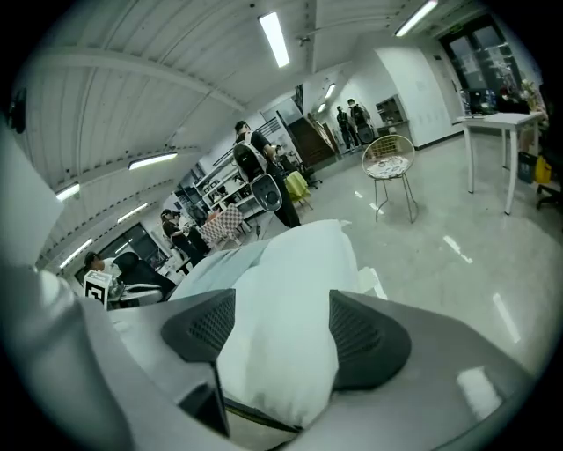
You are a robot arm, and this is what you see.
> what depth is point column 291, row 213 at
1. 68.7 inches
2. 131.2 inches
1
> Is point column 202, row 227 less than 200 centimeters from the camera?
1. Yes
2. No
2
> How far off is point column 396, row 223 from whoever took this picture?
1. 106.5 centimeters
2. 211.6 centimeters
1
